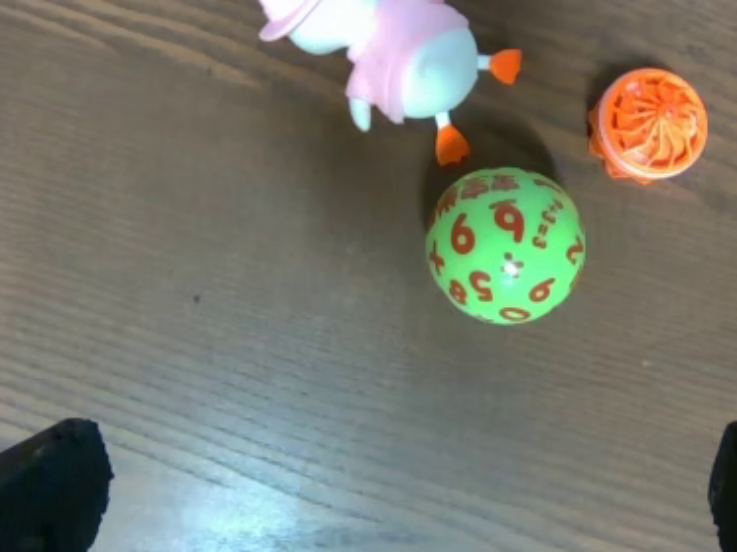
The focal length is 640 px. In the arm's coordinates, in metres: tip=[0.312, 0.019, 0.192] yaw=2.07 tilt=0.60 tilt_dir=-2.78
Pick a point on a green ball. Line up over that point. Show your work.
Green ball: pixel (505, 241)
Where the gripper would land: (354, 363)
Error right in the picture ~ 0.055 m
Error up in the picture ~ 0.050 m
Picture right, in the arm's axes = (cos(yaw), sin(yaw)) = (cos(2.07), sin(2.07)) = (-0.479, 0.878)
Picture up, in the arm's axes = (-sin(yaw), cos(yaw)) = (-0.878, -0.479)
Move = error right * picture right + error up * picture up = 0.055 * (-0.479, 0.878) + 0.050 * (-0.878, -0.479) = (-0.070, 0.024) m
Goal = tip + move = (0.312, 0.019) + (-0.070, 0.024) = (0.242, 0.043) m
Length of the move = sqrt((-0.070)**2 + 0.024**2) = 0.074 m
Lined up before moving (within 0.02 m)? 0.074 >= 0.02, so no
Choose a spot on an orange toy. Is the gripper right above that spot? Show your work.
Orange toy: pixel (651, 123)
Where the gripper would land: (354, 363)
Error right in the picture ~ 0.133 m
Error up in the picture ~ 0.111 m
Picture right, in the arm's axes = (cos(yaw), sin(yaw)) = (cos(2.07), sin(2.07)) = (-0.479, 0.878)
Picture up, in the arm's axes = (-sin(yaw), cos(yaw)) = (-0.878, -0.479)
Move = error right * picture right + error up * picture up = 0.133 * (-0.479, 0.878) + 0.111 * (-0.878, -0.479) = (-0.161, 0.064) m
Goal = tip + move = (0.312, 0.019) + (-0.161, 0.064) = (0.151, 0.083) m
Length of the move = sqrt((-0.161)**2 + 0.064**2) = 0.173 m
Lined up (within 0.02 m)? 0.173 >= 0.02, so no
